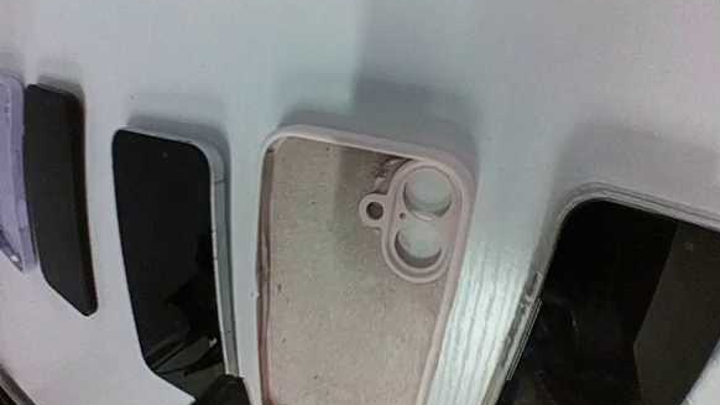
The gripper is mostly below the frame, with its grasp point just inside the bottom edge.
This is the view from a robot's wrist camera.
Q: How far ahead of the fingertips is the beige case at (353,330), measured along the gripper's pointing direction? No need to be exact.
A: Something like 2 inches.
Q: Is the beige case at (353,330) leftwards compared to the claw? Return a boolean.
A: True
